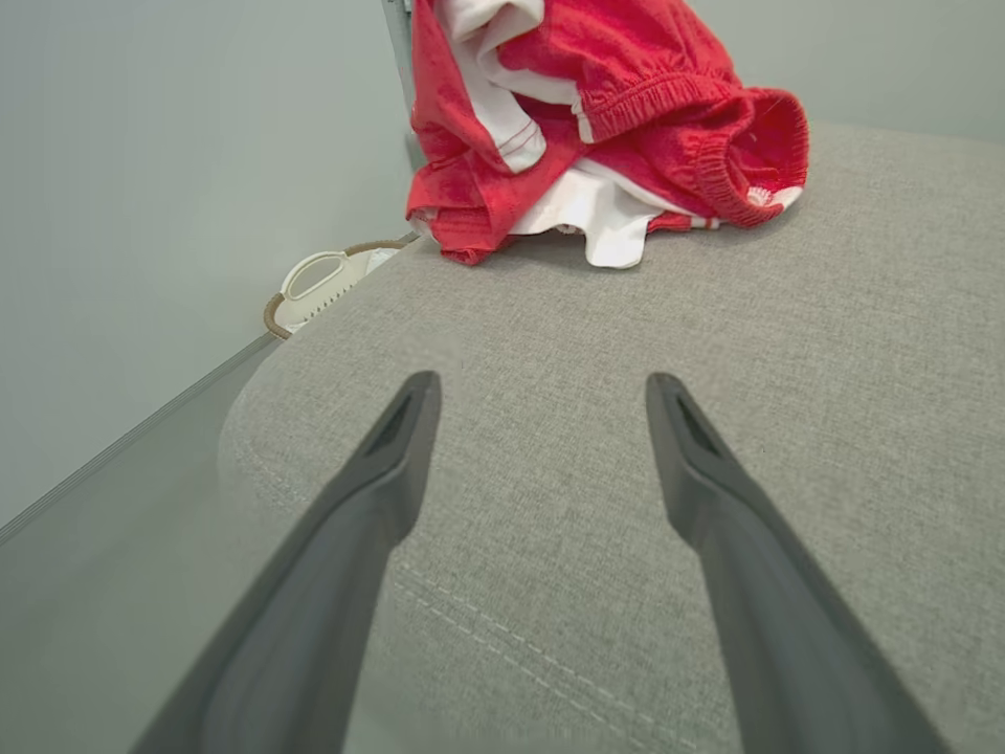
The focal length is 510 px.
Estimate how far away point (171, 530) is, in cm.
49.8
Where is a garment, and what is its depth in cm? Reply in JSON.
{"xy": [586, 111], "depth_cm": 25.7}
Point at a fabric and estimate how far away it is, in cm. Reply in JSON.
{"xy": [935, 357], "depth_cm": 20.7}
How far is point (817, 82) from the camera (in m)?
0.638
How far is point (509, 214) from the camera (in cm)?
27.3
